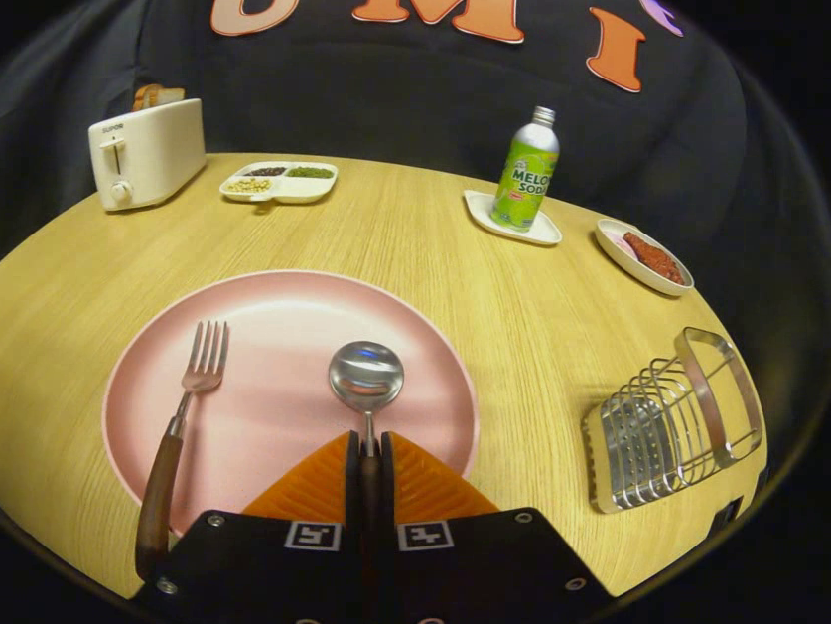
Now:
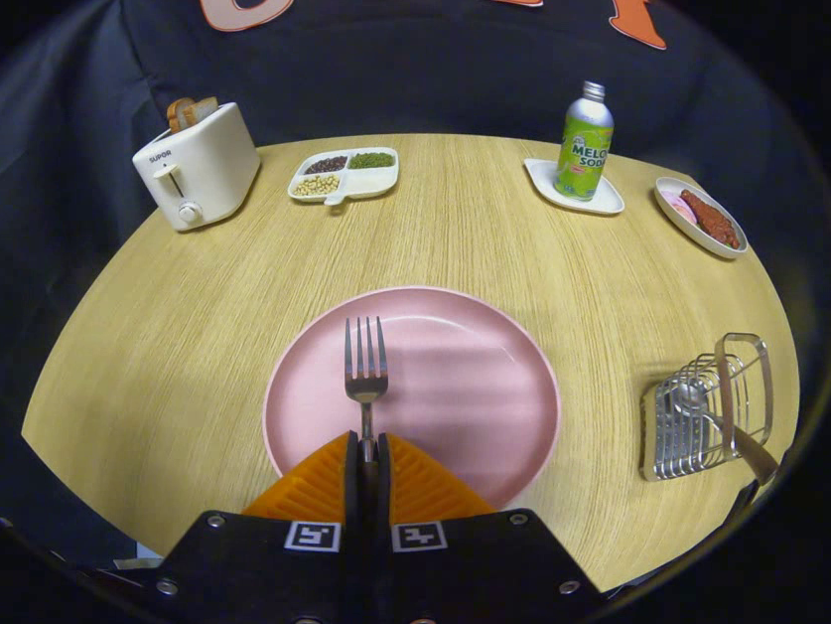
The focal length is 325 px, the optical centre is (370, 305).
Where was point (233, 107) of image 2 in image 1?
[196, 103]
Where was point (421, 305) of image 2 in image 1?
[323, 294]
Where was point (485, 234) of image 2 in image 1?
[409, 246]
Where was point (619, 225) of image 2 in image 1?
[554, 255]
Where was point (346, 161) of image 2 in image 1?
[286, 171]
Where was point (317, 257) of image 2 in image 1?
[226, 246]
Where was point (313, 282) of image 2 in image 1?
[214, 268]
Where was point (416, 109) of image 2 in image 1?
[369, 139]
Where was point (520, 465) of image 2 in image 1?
hidden
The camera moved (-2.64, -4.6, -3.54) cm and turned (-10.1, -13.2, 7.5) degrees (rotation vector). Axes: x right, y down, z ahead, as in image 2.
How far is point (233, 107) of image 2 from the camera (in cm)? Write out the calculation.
Same point in image 1: (196, 103)
Lens distortion: too large to triangulate
Depth by eye ~ 38.0 cm
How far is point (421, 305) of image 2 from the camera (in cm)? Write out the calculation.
Same point in image 1: (323, 294)
Lens distortion: small
Without the rotation = (323, 294) rotated by (10.1, 13.2, -7.5) degrees = (393, 237)
Disparity in y = 237 - 305 = -68 px
Pixels from centre = 237 - 305 = -68 px
Depth = (focal length * move down - pixels from centre * move ahead) / disparity = (325 * (-4.6) - (-68) * (-3.54)) / (-68) = (-1495 - 240.72) / (-68) = -1735.72 / (-68) = 25.5 cm
